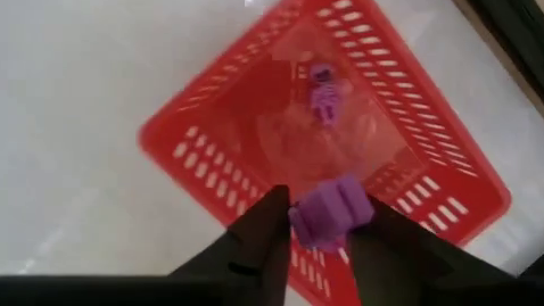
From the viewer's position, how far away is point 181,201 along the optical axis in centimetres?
24.5

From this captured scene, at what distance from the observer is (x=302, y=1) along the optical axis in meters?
0.173

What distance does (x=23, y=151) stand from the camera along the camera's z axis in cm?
23.1

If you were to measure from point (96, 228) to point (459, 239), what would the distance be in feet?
0.717

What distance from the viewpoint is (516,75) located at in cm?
23.4

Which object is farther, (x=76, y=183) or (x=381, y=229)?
(x=76, y=183)

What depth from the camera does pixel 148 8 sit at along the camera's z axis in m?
0.216

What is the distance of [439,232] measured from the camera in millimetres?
203

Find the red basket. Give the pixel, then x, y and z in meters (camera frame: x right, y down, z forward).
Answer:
[214, 121], at (-0.033, -0.019, 0.218)

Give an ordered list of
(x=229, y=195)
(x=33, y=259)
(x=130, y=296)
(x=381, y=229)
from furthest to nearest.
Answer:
(x=33, y=259) > (x=229, y=195) > (x=381, y=229) > (x=130, y=296)

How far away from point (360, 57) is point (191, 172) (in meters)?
0.109

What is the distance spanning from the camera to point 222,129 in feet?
0.722

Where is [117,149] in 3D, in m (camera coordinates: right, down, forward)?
(-0.096, -0.002, 0.234)

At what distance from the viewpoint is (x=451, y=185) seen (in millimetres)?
214

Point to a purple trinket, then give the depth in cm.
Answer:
[329, 212], 8.4 cm

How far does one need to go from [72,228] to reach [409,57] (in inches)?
8.91

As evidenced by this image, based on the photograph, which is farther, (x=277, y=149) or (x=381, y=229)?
(x=277, y=149)

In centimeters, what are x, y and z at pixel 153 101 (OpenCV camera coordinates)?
(-7.3, -3.2, 22.9)

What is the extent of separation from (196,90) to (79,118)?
10.0 centimetres
